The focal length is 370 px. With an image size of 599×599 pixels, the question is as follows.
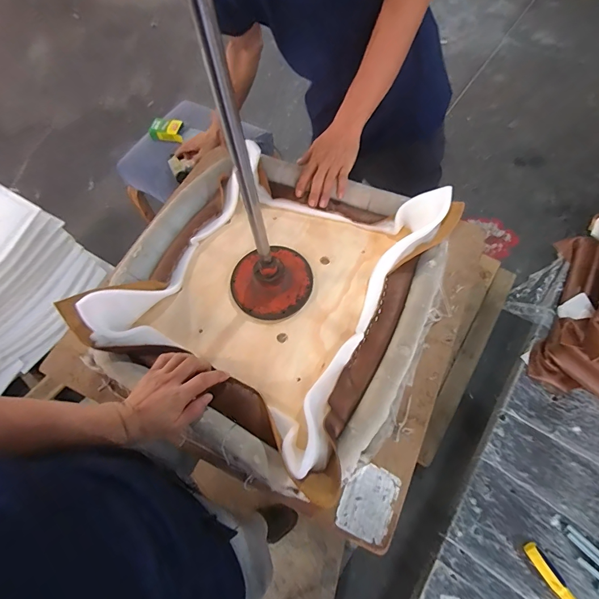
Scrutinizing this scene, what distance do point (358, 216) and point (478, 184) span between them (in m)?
1.79

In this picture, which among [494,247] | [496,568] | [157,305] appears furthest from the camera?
[494,247]

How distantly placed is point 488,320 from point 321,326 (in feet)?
4.28

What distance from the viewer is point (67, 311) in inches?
23.10

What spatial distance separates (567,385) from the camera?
0.89m

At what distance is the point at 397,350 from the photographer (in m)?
0.59

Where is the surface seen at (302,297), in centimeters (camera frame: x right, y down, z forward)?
(0.4, -0.3, 64.5)

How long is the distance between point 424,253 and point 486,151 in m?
1.98

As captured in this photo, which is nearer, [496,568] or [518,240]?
[496,568]

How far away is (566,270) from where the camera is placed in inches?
40.82

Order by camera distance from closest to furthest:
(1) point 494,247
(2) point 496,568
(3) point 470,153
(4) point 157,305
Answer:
(4) point 157,305 < (2) point 496,568 < (1) point 494,247 < (3) point 470,153

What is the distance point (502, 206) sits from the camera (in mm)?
2118

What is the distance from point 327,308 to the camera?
644 millimetres

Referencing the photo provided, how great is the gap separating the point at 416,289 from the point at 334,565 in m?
0.99

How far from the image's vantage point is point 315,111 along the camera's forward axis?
3.113ft

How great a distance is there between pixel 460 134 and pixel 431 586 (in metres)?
2.39

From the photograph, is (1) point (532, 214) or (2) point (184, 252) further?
(1) point (532, 214)

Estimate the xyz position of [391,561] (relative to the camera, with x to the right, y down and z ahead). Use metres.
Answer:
(0.341, 0.976, 1.380)

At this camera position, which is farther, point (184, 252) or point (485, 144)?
point (485, 144)

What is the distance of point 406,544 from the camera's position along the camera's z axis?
4.553 ft

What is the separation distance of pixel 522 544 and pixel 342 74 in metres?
1.04

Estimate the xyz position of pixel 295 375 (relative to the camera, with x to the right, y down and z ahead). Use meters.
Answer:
(-0.007, 0.124, 0.602)

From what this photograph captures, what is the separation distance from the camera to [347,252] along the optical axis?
70.1 cm
